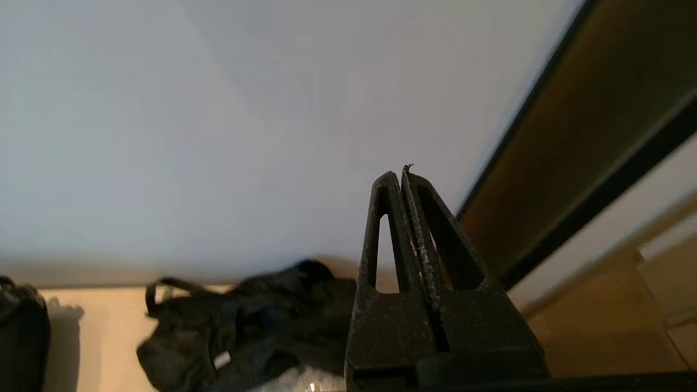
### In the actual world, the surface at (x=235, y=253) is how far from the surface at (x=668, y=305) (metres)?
1.971 metres

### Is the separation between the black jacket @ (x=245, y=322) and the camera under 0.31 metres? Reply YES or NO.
NO

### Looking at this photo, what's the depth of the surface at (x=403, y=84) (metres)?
0.419 metres

